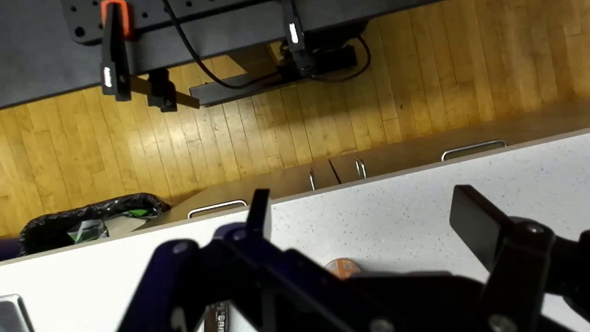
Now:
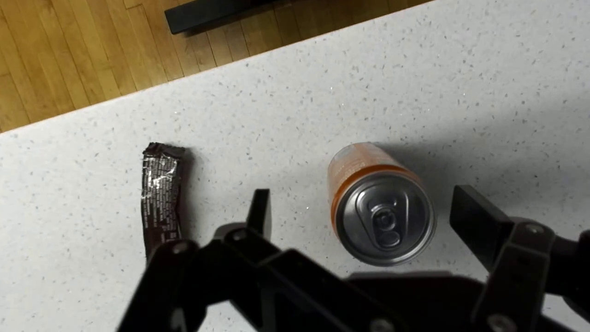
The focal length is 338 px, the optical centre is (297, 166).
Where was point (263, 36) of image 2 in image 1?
[271, 109]
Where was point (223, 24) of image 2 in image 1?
[237, 98]
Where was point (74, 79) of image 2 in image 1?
[105, 137]
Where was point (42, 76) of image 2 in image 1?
[77, 134]
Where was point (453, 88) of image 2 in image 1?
[398, 228]
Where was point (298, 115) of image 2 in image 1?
[304, 240]
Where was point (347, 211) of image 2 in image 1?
hidden
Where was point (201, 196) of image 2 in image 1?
hidden
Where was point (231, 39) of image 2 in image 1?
[243, 111]
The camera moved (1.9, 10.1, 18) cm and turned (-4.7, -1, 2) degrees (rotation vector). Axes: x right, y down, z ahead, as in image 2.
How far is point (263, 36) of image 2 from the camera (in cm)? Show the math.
In image 1: (271, 109)
Lens distortion: small
Without the rotation = (271, 109) rotated by (4.7, 1, -2) degrees = (274, 81)
Parallax in y = 81 - 36 = 45 px
Pixels from centre = 81 - 166 = -85 px
Depth = (focal length * move down - pixels from centre * move ahead) / parallax = (338 * 10.1 - (-85) * 18) / 45 = (3413.8 - (-1530)) / 45 = 4943.8 / 45 = 109.9 cm
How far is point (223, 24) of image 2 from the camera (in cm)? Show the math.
In image 1: (237, 98)
Lens distortion: small
Without the rotation = (237, 98) rotated by (4.7, 1, -2) degrees = (239, 71)
Parallax in y = 71 - 24 = 47 px
Pixels from centre = 71 - 166 = -95 px
Depth = (focal length * move down - pixels from centre * move ahead) / parallax = (338 * 10.1 - (-95) * 18) / 47 = (3413.8 - (-1710)) / 47 = 5123.8 / 47 = 109.0 cm
